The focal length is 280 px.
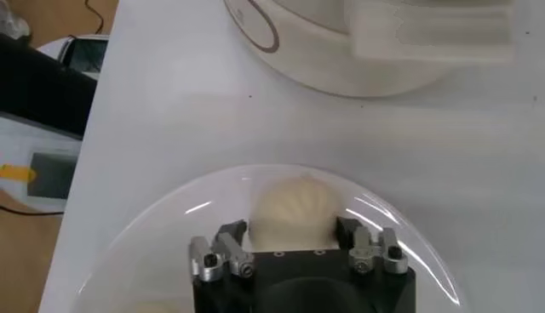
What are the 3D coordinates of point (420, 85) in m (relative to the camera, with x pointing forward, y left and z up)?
(0.263, -0.137, 0.072)

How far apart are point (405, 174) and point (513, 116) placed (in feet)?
0.446

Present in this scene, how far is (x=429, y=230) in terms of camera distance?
254 mm

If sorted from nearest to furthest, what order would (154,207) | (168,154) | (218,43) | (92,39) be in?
(154,207)
(168,154)
(218,43)
(92,39)

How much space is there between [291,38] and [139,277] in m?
0.223

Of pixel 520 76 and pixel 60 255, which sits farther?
pixel 520 76

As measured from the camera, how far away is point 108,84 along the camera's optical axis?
10.81 inches

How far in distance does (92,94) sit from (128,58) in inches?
22.16

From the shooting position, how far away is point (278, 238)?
212 mm

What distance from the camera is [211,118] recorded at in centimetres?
27.1

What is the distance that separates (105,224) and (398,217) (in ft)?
0.833

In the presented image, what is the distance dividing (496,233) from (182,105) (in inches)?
12.59

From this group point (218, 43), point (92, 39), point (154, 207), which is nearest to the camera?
point (154, 207)

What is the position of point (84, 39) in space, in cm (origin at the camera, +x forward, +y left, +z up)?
(87.1, 59.7, 38.4)

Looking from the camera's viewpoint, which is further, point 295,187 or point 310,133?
point 310,133

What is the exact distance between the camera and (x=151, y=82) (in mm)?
278

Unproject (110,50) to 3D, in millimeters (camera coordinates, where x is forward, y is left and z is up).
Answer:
(283, 168, 113)

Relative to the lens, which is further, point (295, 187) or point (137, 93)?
point (137, 93)

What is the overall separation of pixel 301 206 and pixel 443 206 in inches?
5.60

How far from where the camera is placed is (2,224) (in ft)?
3.070

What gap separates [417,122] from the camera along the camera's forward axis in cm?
27.9

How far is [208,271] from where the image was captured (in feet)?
0.459

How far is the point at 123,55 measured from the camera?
283 millimetres
